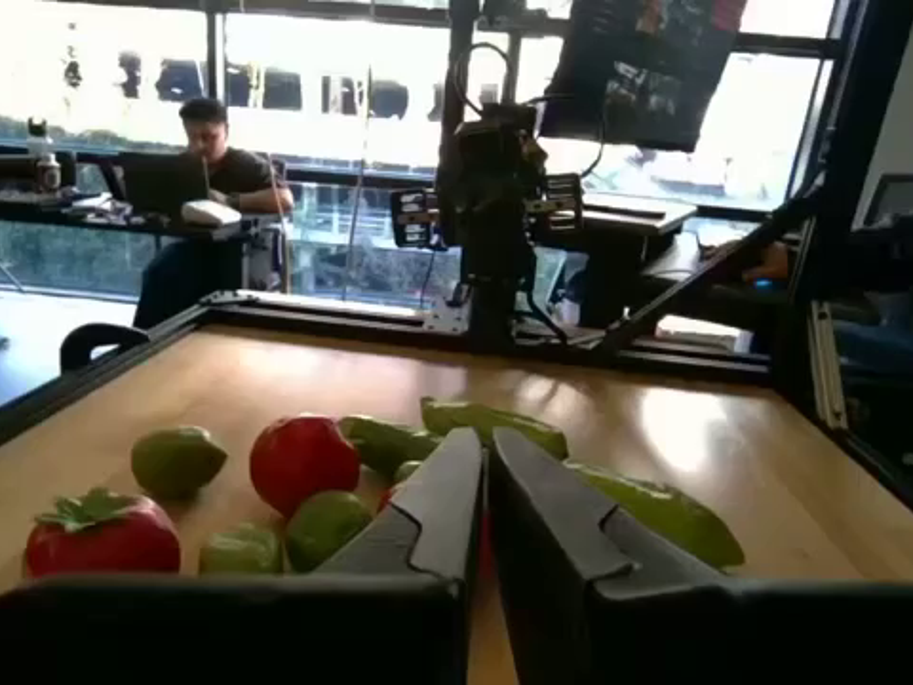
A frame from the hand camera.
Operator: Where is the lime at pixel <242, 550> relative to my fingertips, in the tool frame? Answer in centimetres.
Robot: 10.5 centimetres left / 14.8 centimetres down / 16.2 centimetres forward
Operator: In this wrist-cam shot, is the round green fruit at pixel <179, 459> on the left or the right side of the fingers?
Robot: Left
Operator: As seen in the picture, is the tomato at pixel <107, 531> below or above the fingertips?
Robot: Below
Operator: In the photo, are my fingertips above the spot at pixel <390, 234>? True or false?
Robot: False
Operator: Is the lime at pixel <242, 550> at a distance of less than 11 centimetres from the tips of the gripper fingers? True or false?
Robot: False
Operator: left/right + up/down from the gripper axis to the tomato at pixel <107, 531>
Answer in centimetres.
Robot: 16.0 centimetres left / 12.2 centimetres down
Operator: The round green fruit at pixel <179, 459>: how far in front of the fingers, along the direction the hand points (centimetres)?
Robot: 26.3 centimetres
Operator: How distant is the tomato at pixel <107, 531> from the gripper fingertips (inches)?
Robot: 9.7 inches
